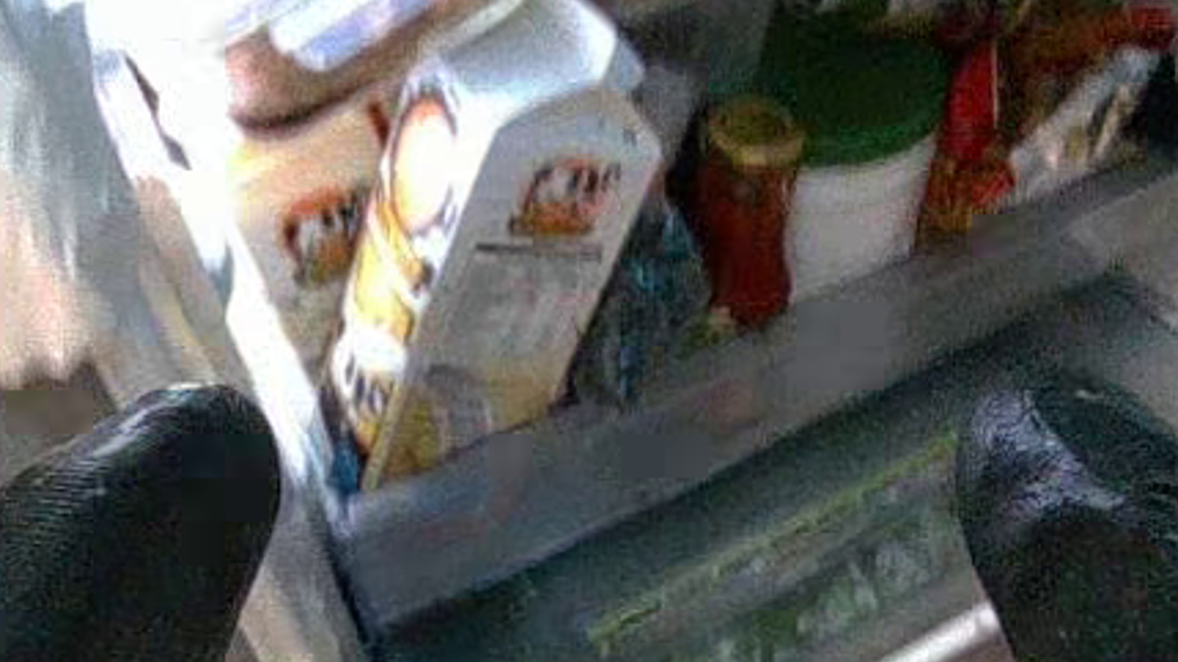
(1) Is the small jar or is the carton the farther one from the camera?
Solution: small jar
(2) How much is the width of the small jar in inches?
Solution: 1.6
(3) Determine the length of the small jar. Report lengths in inches.
Solution: 3.7
